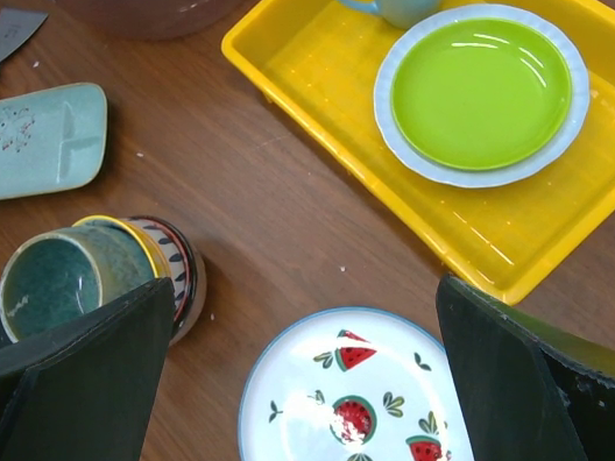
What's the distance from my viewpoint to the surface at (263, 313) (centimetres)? 44.8 cm from the camera.
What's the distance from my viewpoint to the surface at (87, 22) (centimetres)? Close to 57.4 cm.
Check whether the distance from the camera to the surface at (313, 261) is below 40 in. Yes
